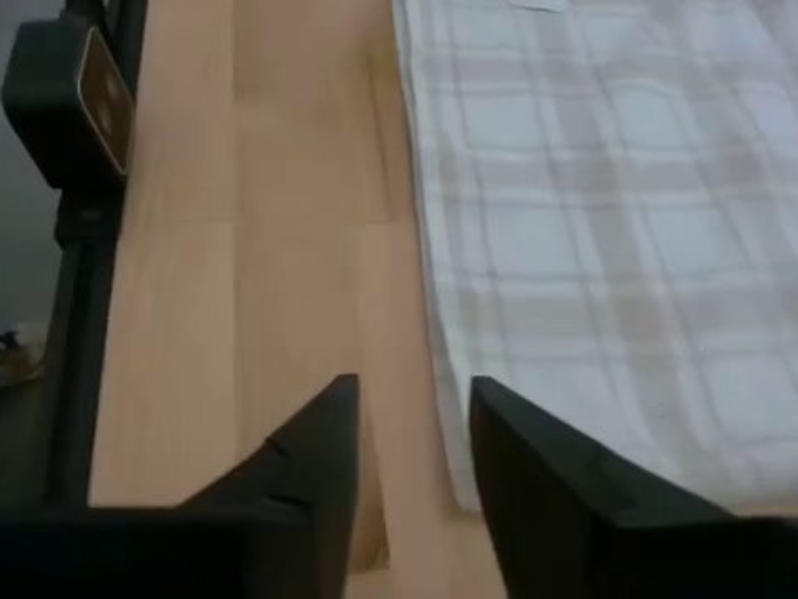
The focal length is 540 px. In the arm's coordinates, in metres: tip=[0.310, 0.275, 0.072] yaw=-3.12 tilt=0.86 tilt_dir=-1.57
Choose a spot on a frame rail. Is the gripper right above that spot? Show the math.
Frame rail: at (83, 333)
Spot straight below the gripper: (394, 473)
Error right in the picture ~ -0.110 m
Error up in the picture ~ 0.046 m
Picture right, in the arm's axes = (cos(yaw), sin(yaw)) = (cos(-3.12), sin(-3.12)) = (-1.000, -0.022)
Picture up, in the arm's axes = (-sin(yaw), cos(yaw)) = (0.022, -1.000)
Move = error right * picture right + error up * picture up = -0.110 * (-1.000, -0.022) + 0.046 * (0.022, -1.000) = (0.111, -0.044) m
Target = tip + move = (0.310, 0.275) + (0.111, -0.044) = (0.421, 0.231) m
Distance to move = sqrt(0.111**2 + (-0.044)**2) = 0.119 m
Lined up (within 0.02 m)? 0.119 >= 0.02, so no
